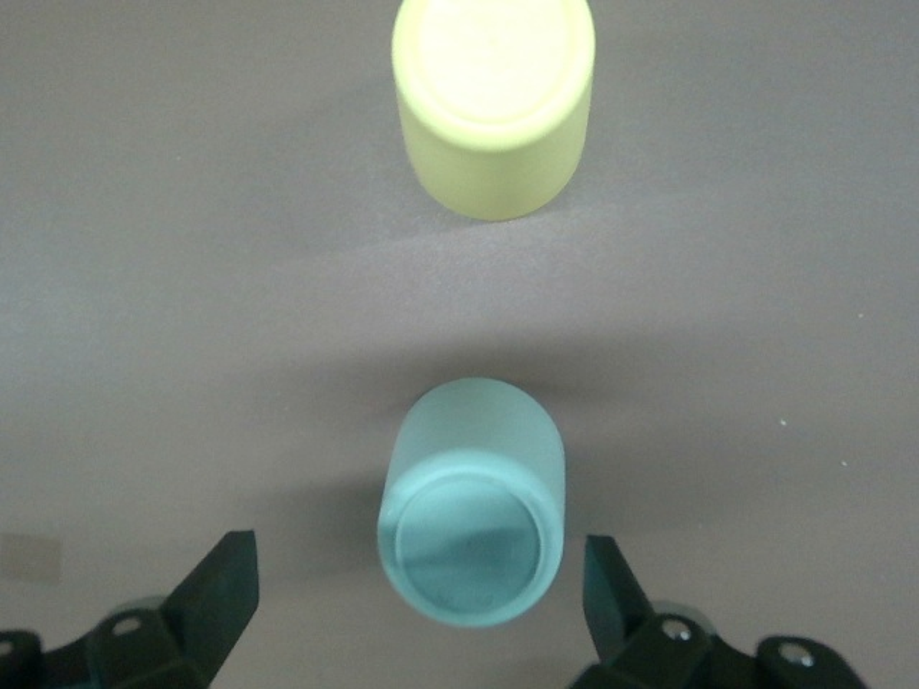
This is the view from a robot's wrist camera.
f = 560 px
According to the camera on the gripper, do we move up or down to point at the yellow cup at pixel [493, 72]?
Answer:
Up
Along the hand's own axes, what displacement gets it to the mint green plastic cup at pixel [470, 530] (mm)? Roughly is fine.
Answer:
Right: 13 mm; up: 6 mm; back: 0 mm
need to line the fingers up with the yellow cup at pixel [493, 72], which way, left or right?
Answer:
Right
